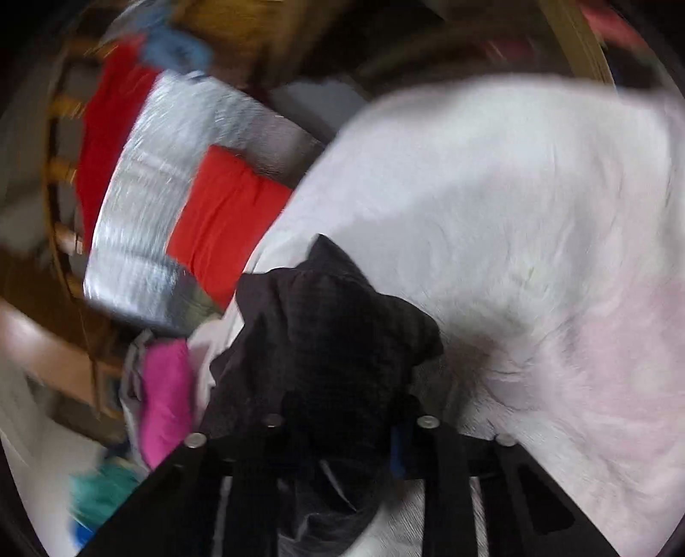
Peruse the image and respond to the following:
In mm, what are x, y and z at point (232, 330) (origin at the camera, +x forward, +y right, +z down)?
(529, -248, 66)

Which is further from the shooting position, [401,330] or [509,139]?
[509,139]

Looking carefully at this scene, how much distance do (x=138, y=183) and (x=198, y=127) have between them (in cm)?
28.1

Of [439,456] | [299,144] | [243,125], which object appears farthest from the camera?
[299,144]

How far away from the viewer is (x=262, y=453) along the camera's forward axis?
0.065m

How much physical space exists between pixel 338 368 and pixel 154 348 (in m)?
0.680

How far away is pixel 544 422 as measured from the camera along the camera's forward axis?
0.282 ft

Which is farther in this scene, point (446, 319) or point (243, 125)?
point (243, 125)

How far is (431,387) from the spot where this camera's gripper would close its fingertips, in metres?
0.052

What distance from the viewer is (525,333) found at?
0.110m

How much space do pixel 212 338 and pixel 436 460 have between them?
0.650 metres

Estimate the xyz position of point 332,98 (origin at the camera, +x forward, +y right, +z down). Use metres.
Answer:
(0.712, -0.050, -0.700)

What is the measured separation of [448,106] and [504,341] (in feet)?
0.891

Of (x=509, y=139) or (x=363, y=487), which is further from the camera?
(x=509, y=139)

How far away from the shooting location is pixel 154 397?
0.450 metres

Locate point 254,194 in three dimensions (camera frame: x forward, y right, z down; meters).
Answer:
(0.641, -0.251, -0.288)

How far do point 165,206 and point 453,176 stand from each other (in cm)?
91.1

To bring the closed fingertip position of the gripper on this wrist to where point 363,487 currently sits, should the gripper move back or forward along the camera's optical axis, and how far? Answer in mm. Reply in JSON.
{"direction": "back", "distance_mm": 44}

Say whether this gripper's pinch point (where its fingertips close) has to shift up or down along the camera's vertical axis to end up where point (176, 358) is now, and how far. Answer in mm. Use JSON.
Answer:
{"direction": "down", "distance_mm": 89}

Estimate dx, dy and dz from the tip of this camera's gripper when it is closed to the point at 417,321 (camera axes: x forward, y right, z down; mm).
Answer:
(4, 36, -26)

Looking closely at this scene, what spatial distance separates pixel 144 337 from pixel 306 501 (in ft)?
2.731

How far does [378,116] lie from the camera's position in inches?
14.13

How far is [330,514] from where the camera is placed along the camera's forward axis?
77 mm

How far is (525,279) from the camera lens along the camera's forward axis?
4.70 inches

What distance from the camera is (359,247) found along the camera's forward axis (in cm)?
25.4

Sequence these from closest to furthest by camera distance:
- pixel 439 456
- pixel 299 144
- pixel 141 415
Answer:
pixel 439 456
pixel 141 415
pixel 299 144

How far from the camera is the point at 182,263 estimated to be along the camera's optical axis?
770 mm
